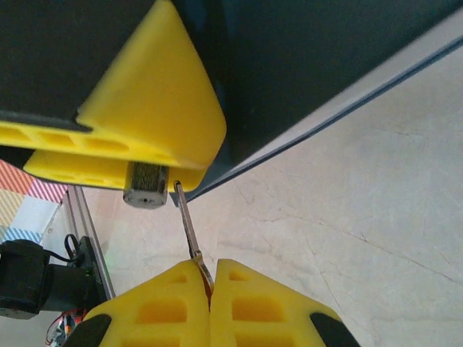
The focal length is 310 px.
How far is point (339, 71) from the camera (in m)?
0.07
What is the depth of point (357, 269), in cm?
21.2
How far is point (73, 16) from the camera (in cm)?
6.5
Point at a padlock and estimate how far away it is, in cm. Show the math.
Position in the image: (146, 186)
Opposite edges: (126, 183), (167, 189)
Span in pixels = √((167 - 126)² + (189 - 183)²) = 41 px
True span ≈ 1.3 cm
Depth = focal length · true span / span in pixels = 310 · 1.3 / 41 = 9.8 cm
